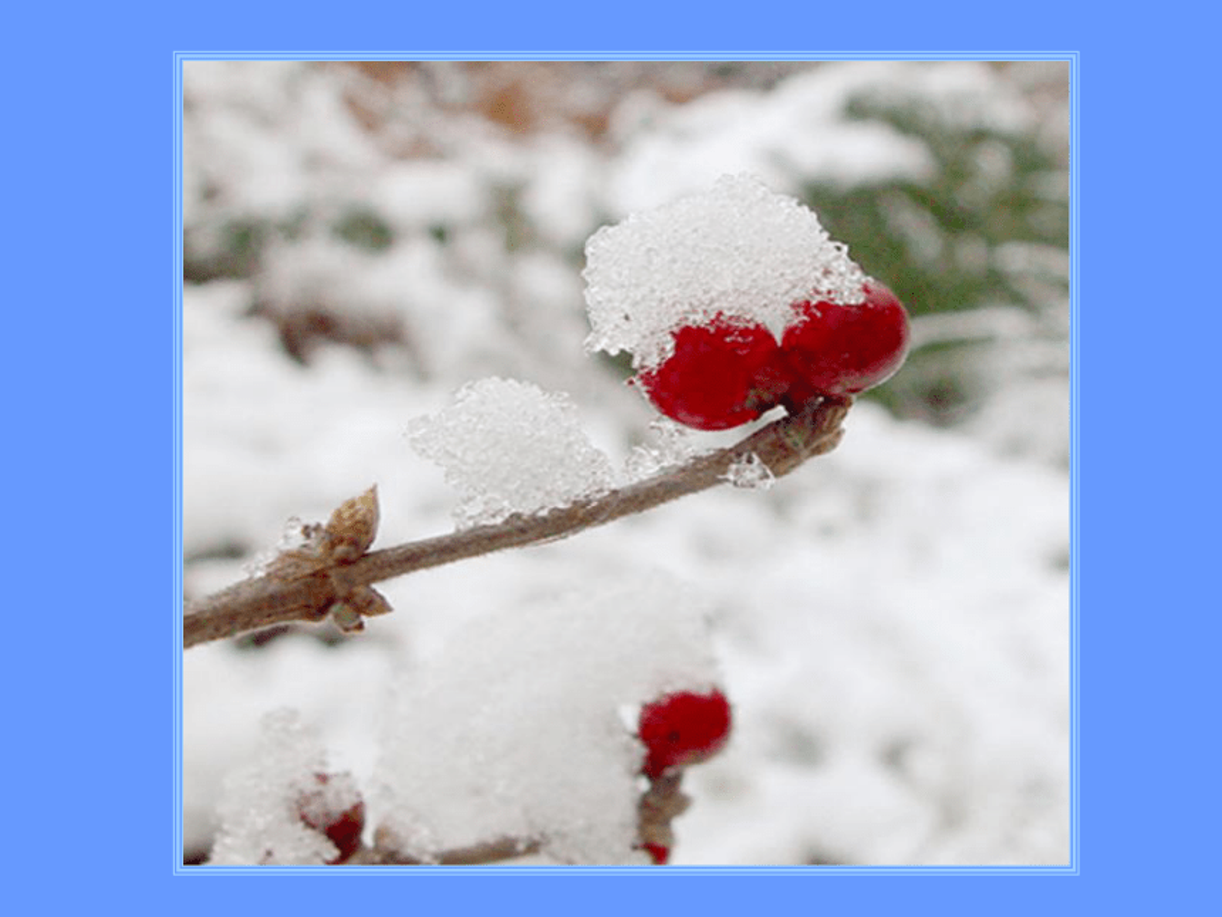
- Depth-wise, the brown branch seen at (517, 529) or the clump of snow seen at (539, 724): which comes first? Answer in JSON.
- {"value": "brown branch"}
- how far is it the snow cap on berry seen at (711, 266) to the brown branch seen at (517, 529)
Give it in centimetres. Answer in JSON.
- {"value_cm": 2.0}
- Which is nearer in depth, the snow cap on berry seen at (711, 266) or pixel (434, 728)? Answer in JSON.
- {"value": "snow cap on berry seen at (711, 266)"}
- How far does the camera sit from pixel (633, 310) in centimetres? Answer in JSON.
- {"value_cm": 11.4}
- Tell me the distance from the viewpoint to pixel (283, 738). Give it in centimetres. Answer in JSON.
- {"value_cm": 13.9}
- Is the camera more than 27 centimetres away from pixel (337, 538)? Answer in JSON.
- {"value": false}
- Measure the straight-line distance from pixel (283, 738) to the clump of snow seen at (539, 724). Give it in centimetres. Answer in JSON.
- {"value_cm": 1.9}
